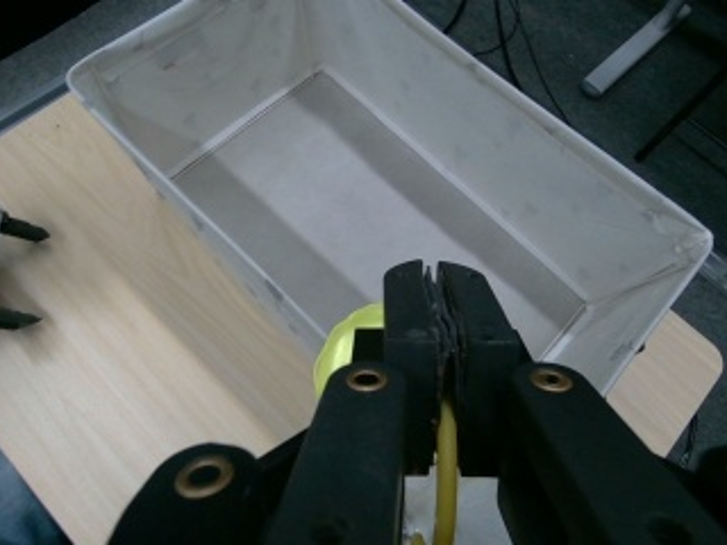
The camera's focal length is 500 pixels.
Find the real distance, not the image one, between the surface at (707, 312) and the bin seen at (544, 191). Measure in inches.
41.5 inches
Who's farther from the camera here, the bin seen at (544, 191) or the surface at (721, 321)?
the surface at (721, 321)
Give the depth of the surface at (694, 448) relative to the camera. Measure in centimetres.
112.8 centimetres
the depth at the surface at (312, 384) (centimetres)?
52.0 centimetres
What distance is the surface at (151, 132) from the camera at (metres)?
0.529 metres
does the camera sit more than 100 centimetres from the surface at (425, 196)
no
